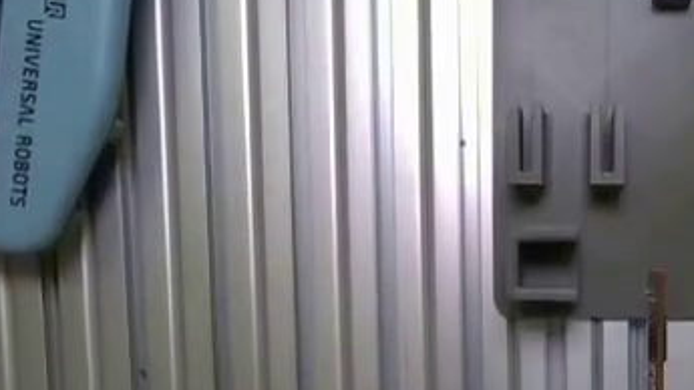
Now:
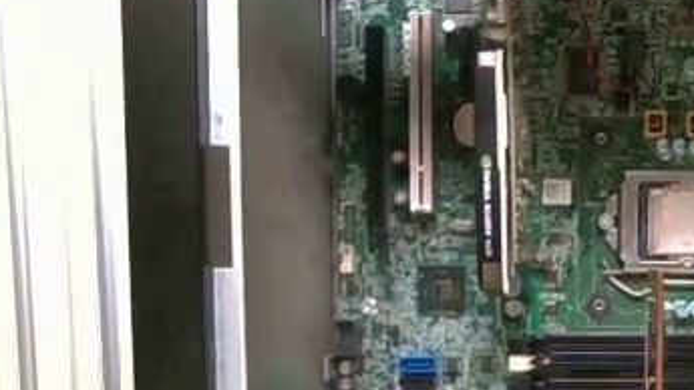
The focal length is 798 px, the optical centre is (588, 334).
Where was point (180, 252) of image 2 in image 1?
out of view
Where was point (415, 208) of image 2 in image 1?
out of view
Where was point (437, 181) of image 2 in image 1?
out of view
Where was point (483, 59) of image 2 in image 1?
out of view
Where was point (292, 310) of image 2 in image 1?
out of view
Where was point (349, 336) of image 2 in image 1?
out of view
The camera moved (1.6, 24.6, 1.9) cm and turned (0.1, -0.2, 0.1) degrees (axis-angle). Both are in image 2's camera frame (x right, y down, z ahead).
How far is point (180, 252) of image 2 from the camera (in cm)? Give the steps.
In image 1: out of view, so can't triangulate
Estimated depth: about 20.7 cm
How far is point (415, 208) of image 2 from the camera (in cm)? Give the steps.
In image 1: out of view, so can't triangulate
Estimated depth: about 34.5 cm
